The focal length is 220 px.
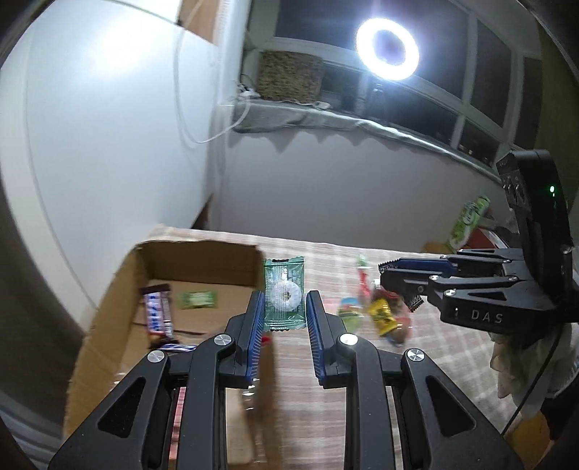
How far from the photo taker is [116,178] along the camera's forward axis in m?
0.24

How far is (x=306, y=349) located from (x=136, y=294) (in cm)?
21.4

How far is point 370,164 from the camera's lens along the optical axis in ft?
2.33

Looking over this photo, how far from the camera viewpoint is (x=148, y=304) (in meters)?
0.21

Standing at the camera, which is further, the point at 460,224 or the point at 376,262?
the point at 460,224

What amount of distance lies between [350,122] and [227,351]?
28.73 inches

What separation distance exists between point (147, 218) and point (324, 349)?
0.39 m

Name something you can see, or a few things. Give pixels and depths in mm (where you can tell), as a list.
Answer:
- clear green candy packet [283,293]
- green bag [470,221]: 754 mm
- blue chocolate bar [157,315]: 200 mm
- loose snacks [384,315]: 257 mm
- open cardboard box [203,253]: 259 mm
- small green packet [198,299]: 249 mm

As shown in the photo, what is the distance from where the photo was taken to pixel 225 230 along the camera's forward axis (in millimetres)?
871

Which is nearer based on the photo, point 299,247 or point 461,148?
point 299,247

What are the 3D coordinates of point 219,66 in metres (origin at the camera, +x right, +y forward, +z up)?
(-0.204, 0.509, 0.537)

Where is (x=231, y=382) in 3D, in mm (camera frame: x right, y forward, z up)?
(-18, 64, -49)

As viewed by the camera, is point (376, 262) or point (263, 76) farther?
point (263, 76)

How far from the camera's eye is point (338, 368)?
0.07 m

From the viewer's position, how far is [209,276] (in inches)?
10.78

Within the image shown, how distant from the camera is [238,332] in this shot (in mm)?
84

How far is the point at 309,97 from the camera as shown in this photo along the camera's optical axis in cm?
110.9

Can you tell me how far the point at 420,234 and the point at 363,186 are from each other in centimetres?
39.5
